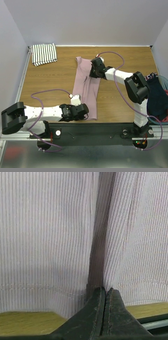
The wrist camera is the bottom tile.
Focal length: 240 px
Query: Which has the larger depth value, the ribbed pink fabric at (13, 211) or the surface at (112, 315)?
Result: ribbed pink fabric at (13, 211)
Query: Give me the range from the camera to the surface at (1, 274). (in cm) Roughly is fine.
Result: 14
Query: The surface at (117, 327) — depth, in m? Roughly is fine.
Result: 0.08
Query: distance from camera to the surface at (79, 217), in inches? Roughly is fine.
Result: 5
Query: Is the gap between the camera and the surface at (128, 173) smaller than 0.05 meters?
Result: No
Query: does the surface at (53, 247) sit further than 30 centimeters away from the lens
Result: No
